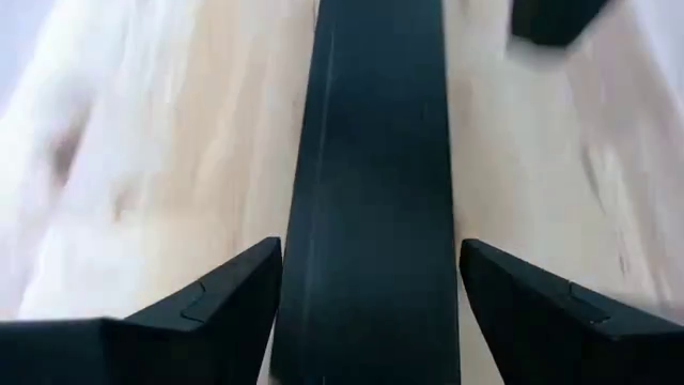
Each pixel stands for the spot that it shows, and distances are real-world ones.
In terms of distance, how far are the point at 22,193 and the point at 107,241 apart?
0.05 meters

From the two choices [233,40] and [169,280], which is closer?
[169,280]

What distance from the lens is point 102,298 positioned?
0.488ft

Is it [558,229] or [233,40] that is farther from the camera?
[233,40]

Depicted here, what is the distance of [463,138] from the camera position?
17.9cm

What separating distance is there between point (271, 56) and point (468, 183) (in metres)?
0.13

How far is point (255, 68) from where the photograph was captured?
195 millimetres

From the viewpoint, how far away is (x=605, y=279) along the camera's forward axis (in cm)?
15.4

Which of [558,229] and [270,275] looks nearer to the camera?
[270,275]

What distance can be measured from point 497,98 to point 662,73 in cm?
9.9

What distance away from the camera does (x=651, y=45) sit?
20.3 cm

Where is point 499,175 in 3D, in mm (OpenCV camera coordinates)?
(77, -10, 172)

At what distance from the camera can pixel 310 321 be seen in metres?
0.10

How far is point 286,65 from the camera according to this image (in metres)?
0.20

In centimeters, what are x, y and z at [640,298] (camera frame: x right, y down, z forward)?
(13.0, 4.6, 15.1)

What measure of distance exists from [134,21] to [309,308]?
213 mm

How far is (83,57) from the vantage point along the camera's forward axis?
0.20 meters
